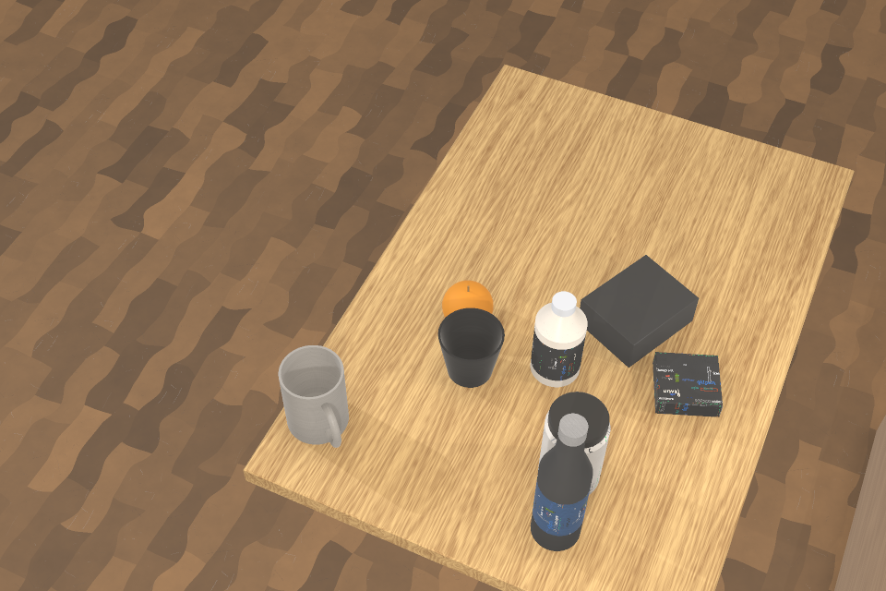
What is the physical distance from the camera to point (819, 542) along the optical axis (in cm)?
204.8

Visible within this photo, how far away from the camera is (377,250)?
8.071 feet

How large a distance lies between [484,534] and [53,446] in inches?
43.39

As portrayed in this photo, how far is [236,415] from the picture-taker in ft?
7.23

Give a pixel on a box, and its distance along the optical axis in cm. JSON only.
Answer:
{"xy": [687, 384], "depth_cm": 147.9}

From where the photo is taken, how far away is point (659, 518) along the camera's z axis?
1.39 meters

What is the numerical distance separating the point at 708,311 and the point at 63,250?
146.2 cm

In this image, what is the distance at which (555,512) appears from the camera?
1291mm

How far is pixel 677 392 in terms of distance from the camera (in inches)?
57.90

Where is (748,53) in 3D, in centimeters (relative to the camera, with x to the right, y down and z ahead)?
(75.5, -59.9, 286.3)

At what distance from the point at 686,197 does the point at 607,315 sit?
0.992ft

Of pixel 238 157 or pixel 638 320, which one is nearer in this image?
pixel 638 320

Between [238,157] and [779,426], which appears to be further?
[238,157]

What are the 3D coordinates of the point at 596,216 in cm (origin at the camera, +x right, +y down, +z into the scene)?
(22.5, -11.5, 169.2)

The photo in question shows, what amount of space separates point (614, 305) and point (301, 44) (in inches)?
62.90

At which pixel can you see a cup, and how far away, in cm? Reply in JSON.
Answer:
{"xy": [471, 343], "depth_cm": 152.7}

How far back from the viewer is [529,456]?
144.2 cm

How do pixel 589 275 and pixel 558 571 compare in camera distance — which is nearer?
pixel 558 571

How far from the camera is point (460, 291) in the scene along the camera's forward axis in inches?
60.03
